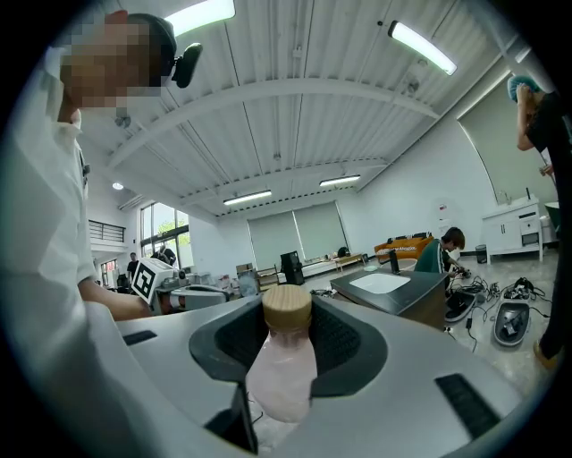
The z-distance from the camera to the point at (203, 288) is 0.25 m.
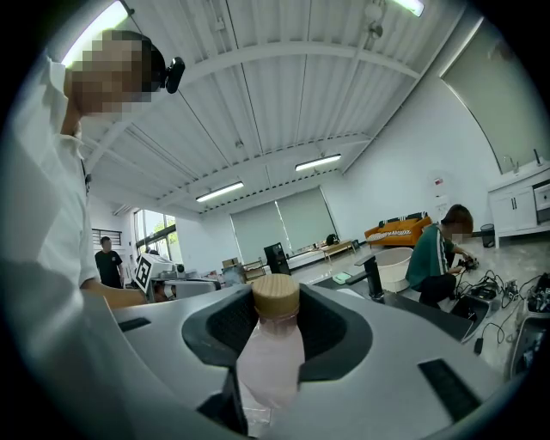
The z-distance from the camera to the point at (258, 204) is 4.69 m.
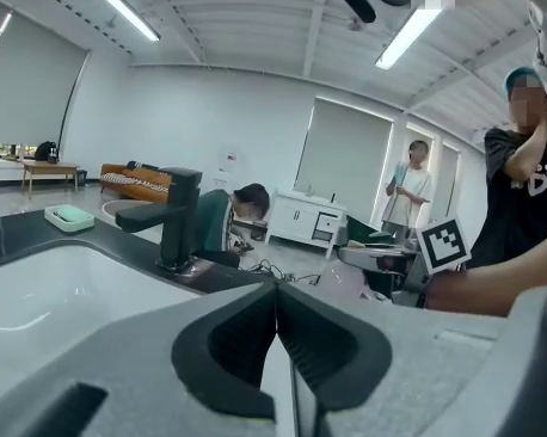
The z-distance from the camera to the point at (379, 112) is 2.70 m.
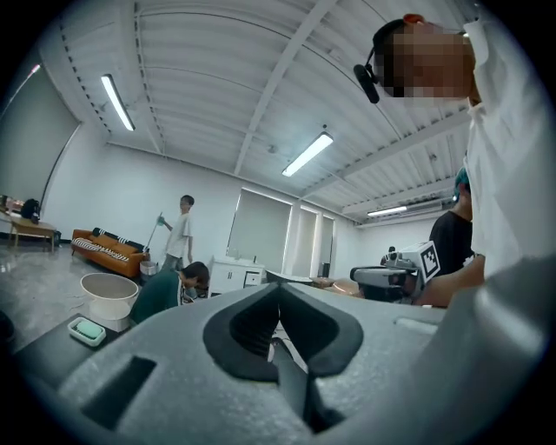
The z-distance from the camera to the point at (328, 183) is 2.85 m.
